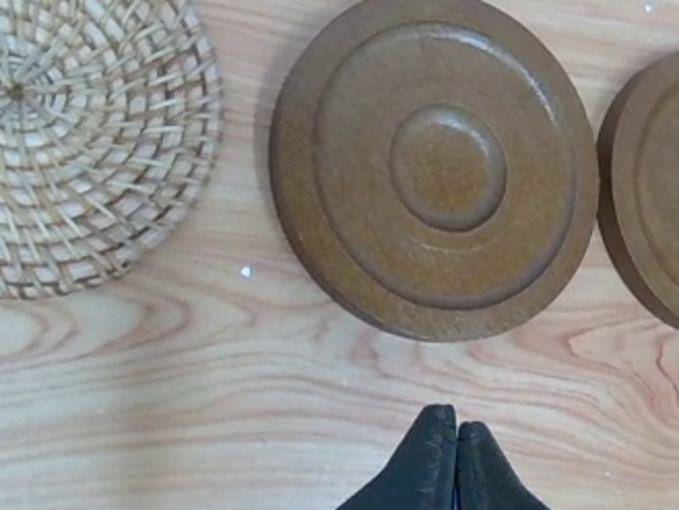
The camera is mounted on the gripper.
<question>As seen in the photo, which lies farther from the camera: the spot at (106, 110) or the spot at (644, 56)? Reply in plain English.</question>
<answer>It would be the spot at (644, 56).</answer>
<question>How distant is the spot at (463, 380) from the spot at (314, 23), in cm? Reply in plain English.</question>
<answer>About 12.0 cm, straight-line.</answer>
<question>Tell me the distance between the camera and the spot at (261, 475). Measure in cm. Reply in plain English.</question>
<answer>23.2 cm from the camera.</answer>
<question>which one is more distant the spot at (314, 23) or the spot at (60, 442)
Reply in plain English.</question>
<answer>The spot at (314, 23).</answer>
<question>Camera distance of the spot at (155, 226), in cm? Reply in plain English.</question>
<answer>Around 22.8 cm.</answer>
<question>If you measured straight from the spot at (60, 442) to the spot at (644, 56) with a ruler, what would you get, in cm? Reply in plain English.</question>
<answer>Roughly 23.6 cm in a straight line.</answer>
<question>If I drew a straight line from the spot at (106, 110) to the spot at (261, 475), how long would it be, in cm? Reply in plain English.</question>
<answer>They're about 10.8 cm apart.</answer>
<question>Find the distance between the spot at (463, 380) and the camera. Measure in cm. Reply in plain English.</question>
<answer>About 25.5 cm.</answer>
